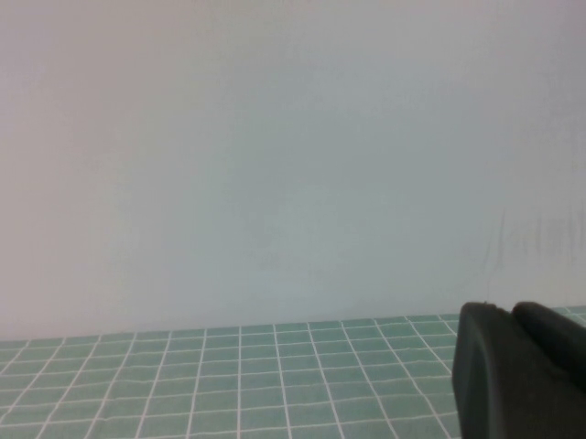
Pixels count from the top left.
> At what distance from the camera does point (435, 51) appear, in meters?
Roughly 0.639 meters
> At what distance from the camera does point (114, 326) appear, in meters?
Roughly 0.710 meters
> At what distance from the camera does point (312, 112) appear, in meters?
Roughly 0.646 meters
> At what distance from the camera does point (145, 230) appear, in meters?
Roughly 0.674 meters
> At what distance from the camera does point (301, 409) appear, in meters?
Roughly 0.518 meters
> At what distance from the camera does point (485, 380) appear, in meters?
Roughly 0.079 meters
